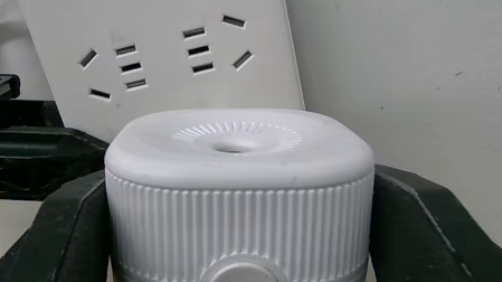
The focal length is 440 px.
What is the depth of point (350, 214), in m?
0.08
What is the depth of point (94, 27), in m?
0.14
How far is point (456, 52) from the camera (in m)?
0.16
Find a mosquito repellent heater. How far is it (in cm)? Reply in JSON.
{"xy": [240, 207], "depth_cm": 7.6}
